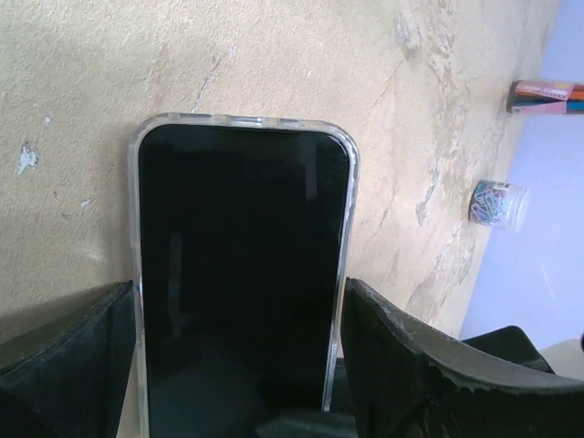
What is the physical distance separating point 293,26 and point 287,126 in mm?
83

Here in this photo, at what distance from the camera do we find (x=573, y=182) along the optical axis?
64.0 centimetres

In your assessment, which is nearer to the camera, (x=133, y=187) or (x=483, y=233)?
(x=133, y=187)

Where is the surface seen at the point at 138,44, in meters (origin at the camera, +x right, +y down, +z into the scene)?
(-0.051, -0.058, 0.127)

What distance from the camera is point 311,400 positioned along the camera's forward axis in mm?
154

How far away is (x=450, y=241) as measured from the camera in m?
0.490

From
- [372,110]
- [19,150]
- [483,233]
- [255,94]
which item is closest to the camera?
[19,150]

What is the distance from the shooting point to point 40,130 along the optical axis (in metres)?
0.110

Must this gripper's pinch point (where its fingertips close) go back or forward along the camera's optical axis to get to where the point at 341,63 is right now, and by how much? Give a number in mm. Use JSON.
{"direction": "forward", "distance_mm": 74}

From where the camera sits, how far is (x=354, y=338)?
0.410 ft

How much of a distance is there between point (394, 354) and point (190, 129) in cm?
8.7

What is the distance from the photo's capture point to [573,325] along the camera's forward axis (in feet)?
2.040

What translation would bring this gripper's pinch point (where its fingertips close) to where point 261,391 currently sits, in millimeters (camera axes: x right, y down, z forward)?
(7, 41, 4)

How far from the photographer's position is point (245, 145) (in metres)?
0.125

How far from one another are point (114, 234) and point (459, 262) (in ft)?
1.687

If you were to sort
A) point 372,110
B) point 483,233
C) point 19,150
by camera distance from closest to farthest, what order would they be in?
point 19,150
point 372,110
point 483,233

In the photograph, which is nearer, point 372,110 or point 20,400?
point 20,400

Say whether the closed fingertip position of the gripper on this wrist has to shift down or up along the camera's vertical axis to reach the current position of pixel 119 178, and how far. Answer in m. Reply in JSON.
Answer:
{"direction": "up", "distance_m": 0.041}

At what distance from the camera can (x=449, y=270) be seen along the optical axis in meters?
0.524

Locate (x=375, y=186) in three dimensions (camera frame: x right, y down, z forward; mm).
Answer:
(60, -24, 293)

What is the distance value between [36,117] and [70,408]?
8.0 centimetres

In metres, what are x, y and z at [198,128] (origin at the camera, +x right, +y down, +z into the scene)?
(-0.030, -0.029, 0.122)

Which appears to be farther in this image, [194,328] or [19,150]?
[194,328]

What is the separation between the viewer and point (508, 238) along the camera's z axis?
26.83 inches

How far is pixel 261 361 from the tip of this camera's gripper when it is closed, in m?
0.029

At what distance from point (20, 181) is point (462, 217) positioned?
1.620 feet

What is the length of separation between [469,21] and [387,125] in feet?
0.530
